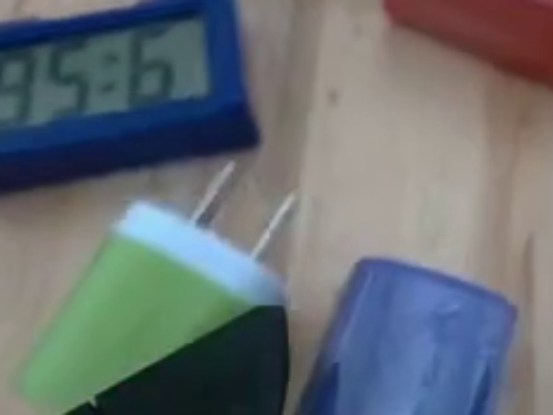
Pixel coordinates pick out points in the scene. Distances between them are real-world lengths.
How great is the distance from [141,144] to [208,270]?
1.89 inches

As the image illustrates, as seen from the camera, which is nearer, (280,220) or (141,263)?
(141,263)

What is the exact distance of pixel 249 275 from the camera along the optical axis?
0.118 metres

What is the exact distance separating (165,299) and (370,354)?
31 millimetres

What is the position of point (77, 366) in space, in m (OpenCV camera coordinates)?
(-0.028, 0.023, 0.118)

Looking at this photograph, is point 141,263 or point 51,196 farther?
point 51,196

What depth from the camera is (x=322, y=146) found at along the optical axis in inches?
6.23

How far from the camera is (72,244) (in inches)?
6.26

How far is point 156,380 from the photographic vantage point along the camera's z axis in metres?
0.083

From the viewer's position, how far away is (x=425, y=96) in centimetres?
15.9

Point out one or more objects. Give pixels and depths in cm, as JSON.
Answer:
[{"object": "blue-purple plug", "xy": [404, 375], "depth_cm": 10.6}, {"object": "green plug", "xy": [137, 308], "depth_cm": 11.7}]

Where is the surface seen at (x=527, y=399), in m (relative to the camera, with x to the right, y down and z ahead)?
(0.043, 0.033, 0.126)

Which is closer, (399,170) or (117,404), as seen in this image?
(117,404)

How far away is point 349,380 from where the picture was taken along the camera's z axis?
0.107 metres

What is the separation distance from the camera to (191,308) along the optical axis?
116mm

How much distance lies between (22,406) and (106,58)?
0.068 metres

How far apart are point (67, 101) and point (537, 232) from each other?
0.310 ft

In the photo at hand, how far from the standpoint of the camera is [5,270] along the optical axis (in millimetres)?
159
